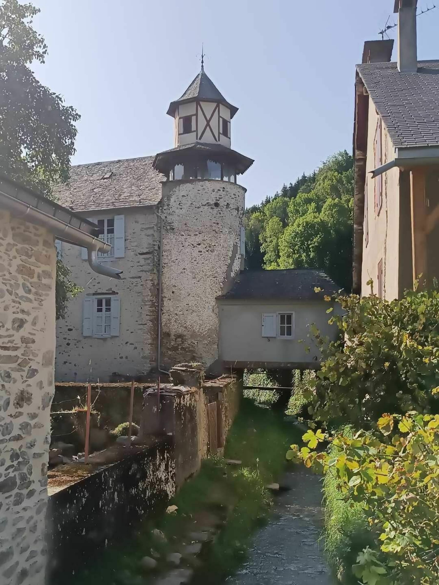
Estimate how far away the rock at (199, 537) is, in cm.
763.7
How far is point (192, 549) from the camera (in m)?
7.18
